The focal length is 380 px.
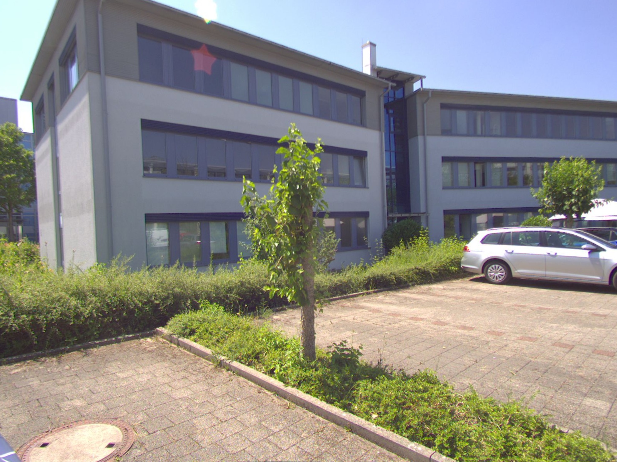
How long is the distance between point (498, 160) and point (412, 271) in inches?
739

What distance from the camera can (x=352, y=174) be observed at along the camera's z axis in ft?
67.7

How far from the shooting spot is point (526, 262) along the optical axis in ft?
32.5

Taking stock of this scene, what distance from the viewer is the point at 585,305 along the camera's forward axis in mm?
7441

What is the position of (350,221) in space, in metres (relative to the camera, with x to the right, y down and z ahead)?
(2.15, -0.46, 20.35)

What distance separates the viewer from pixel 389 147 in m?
23.7

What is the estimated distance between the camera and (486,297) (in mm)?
8377

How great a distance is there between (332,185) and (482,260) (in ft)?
32.9

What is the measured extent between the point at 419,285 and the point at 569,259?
3.32m

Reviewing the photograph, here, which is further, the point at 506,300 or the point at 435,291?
the point at 435,291

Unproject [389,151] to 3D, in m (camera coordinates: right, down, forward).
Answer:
(4.88, -4.68, 23.78)

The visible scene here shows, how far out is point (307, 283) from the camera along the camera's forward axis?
25.5 ft

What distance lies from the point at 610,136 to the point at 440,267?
28.2 meters

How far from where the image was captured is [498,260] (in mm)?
10378

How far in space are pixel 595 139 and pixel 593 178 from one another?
21275mm

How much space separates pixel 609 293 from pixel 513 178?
23.9 m

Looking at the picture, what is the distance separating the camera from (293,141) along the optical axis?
3.72 meters

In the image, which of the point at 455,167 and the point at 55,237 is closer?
the point at 55,237

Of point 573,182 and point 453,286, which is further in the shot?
point 573,182

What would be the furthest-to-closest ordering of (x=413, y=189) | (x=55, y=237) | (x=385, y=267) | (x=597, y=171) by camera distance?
(x=413, y=189), (x=55, y=237), (x=597, y=171), (x=385, y=267)

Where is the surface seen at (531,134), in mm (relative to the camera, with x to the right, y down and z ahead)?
(14805, -6256, 26769)

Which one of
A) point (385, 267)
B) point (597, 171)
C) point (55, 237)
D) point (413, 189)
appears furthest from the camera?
point (413, 189)

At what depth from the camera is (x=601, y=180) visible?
1118 centimetres
